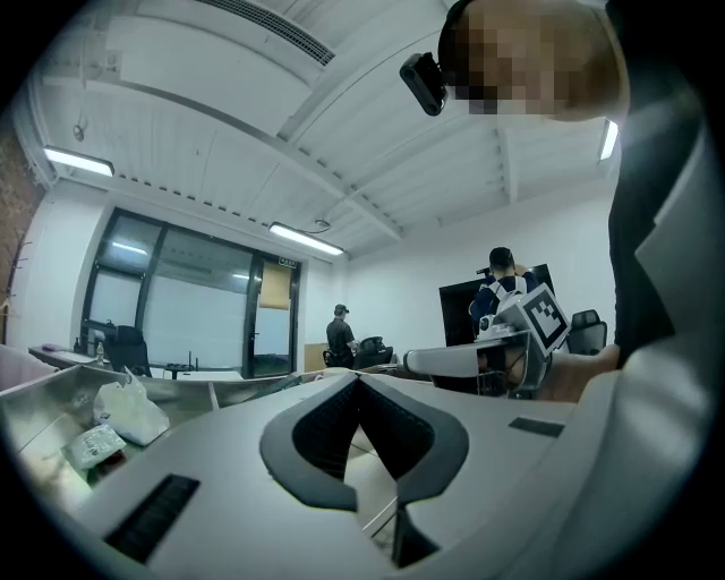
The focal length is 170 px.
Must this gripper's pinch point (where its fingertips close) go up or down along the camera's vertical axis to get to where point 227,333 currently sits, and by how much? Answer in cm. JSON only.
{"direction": "down", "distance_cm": 64.6}

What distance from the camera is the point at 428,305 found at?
2409mm

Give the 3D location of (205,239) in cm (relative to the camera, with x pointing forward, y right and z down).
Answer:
(215.6, -255.9, -82.8)

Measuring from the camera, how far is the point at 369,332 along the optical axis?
296.5 cm

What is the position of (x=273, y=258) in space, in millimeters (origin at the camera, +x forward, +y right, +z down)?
(2980, -1666, -589)

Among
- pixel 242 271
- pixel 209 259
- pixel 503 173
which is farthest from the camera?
pixel 242 271

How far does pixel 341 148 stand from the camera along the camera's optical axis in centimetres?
144.6

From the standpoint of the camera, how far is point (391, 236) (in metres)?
2.755

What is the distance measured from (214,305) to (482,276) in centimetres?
393.9

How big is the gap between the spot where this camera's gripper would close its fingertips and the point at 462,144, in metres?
2.186

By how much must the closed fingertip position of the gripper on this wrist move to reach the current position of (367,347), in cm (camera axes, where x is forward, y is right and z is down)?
(153.7, 4.6, 51.6)

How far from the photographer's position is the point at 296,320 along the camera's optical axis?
310.9cm

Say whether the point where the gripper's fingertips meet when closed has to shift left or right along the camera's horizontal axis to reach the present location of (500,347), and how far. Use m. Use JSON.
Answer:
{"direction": "right", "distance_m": 0.125}

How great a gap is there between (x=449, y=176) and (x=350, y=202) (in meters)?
1.264

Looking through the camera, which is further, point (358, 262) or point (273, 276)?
point (358, 262)

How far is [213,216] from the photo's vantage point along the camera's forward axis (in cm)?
194.1

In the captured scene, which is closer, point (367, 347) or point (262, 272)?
point (367, 347)

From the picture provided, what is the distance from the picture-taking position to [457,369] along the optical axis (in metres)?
0.138

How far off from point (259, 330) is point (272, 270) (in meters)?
1.100

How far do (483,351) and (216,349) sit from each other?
3210 mm

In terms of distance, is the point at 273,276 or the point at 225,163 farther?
the point at 273,276

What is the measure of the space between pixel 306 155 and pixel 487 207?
2.501m

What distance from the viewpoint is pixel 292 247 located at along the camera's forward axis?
2.932 meters

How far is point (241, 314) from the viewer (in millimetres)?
2505

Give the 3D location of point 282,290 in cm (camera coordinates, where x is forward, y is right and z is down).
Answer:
(301.8, -148.4, 0.9)

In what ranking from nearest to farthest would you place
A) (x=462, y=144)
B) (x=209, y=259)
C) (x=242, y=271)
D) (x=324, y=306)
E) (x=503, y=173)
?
(x=462, y=144) < (x=503, y=173) < (x=209, y=259) < (x=242, y=271) < (x=324, y=306)

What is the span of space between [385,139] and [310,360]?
3293 mm
